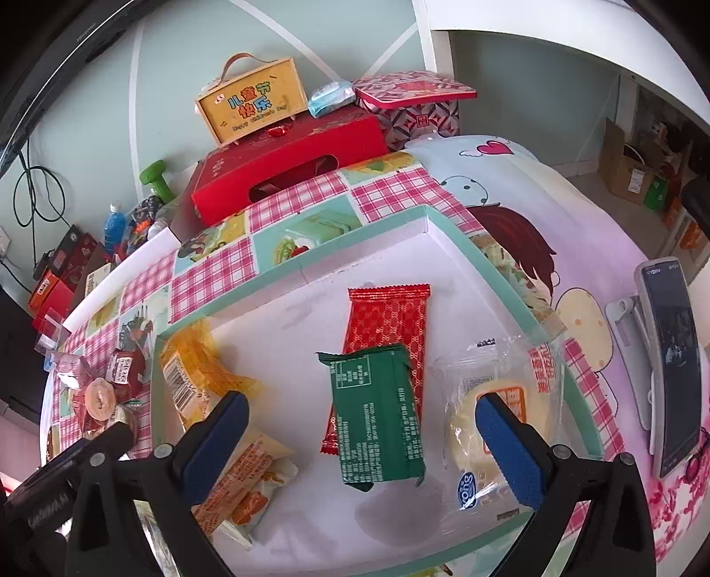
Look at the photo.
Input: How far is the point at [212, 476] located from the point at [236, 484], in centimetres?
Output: 7.1 cm
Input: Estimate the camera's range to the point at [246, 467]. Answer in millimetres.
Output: 126 mm
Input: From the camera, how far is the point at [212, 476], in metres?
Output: 0.068 m
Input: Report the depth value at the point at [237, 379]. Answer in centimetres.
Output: 17.3 cm
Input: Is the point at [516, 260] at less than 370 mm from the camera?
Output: Yes
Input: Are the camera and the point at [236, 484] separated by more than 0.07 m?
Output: Yes
